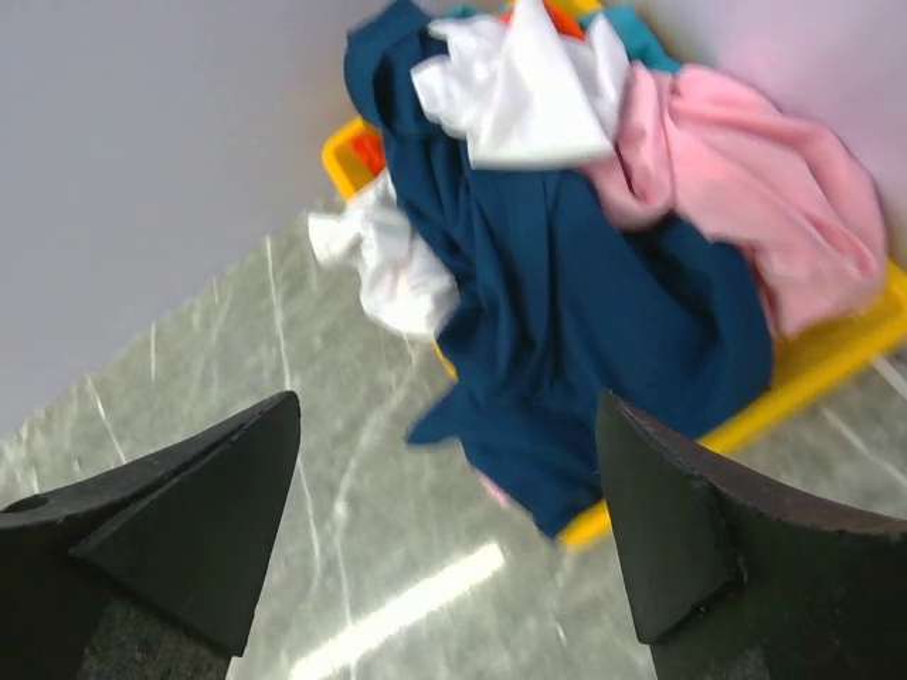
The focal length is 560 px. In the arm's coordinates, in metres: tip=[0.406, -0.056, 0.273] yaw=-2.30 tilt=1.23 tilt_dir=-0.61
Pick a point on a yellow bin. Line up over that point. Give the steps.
Yellow bin: pixel (829, 353)
Where the gripper would land: (572, 471)
Error right in the picture ≈ 0.150 m
Error up in the picture ≈ 0.066 m
Picture right, in the arm's axes = (cos(yaw), sin(yaw)) = (cos(-2.30), sin(-2.30)) = (-0.666, -0.746)
Picture up, in the arm's axes = (-sin(yaw), cos(yaw)) = (0.746, -0.666)
Move = error right * picture right + error up * picture up = 0.150 * (-0.666, -0.746) + 0.066 * (0.746, -0.666) = (-0.051, -0.156) m
Target = tip + move = (0.406, -0.056) + (-0.051, -0.156) = (0.355, -0.212) m
Distance to move = sqrt((-0.051)^2 + (-0.156)^2) = 0.164 m
Already lined up (within 0.02 m)? 0.164 >= 0.02, so no
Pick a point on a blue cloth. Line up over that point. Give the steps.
Blue cloth: pixel (577, 308)
Where the gripper would land: (572, 471)
Error right in the picture ≈ 0.014 m
Error up in the picture ≈ 0.089 m
Picture right, in the arm's axes = (cos(yaw), sin(yaw)) = (cos(-2.30), sin(-2.30)) = (-0.666, -0.746)
Picture up, in the arm's axes = (-sin(yaw), cos(yaw)) = (0.746, -0.666)
Move = error right * picture right + error up * picture up = 0.014 * (-0.666, -0.746) + 0.089 * (0.746, -0.666) = (0.057, -0.070) m
Target = tip + move = (0.406, -0.056) + (0.057, -0.070) = (0.463, -0.126) m
Distance to move = sqrt(0.057^2 + (-0.070)^2) = 0.090 m
Already lined up (within 0.02 m)? 0.090 >= 0.02, so no
